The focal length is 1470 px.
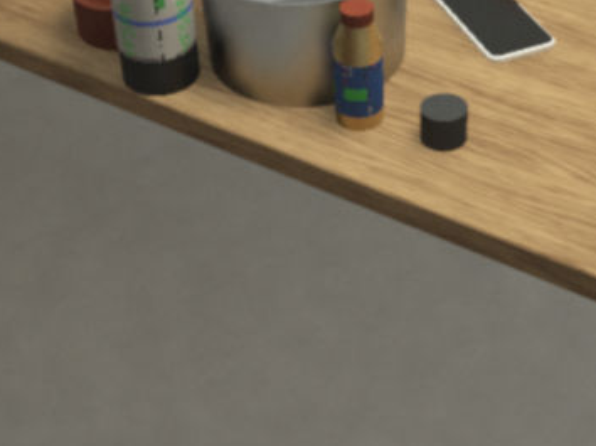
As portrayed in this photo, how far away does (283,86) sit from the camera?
4.484 feet

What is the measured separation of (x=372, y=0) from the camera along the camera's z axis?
52.29 inches

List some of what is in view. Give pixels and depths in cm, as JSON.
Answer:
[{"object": "phone", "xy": [492, 19], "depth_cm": 146.4}, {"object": "cylinder", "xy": [443, 122], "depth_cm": 129.7}]

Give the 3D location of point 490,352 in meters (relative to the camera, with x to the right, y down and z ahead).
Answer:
(0.296, 0.199, 2.252)

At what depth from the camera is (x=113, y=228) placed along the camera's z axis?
8.274 ft

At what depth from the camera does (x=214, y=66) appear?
1.420 m

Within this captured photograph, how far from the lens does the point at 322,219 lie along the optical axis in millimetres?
2511

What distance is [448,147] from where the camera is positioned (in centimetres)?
131.5

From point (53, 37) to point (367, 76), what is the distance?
0.367 metres

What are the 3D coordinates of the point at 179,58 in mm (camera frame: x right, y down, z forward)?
(-112, -156, 1388)

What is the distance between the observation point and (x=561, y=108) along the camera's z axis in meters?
1.359

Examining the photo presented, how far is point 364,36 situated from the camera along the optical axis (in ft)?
4.231
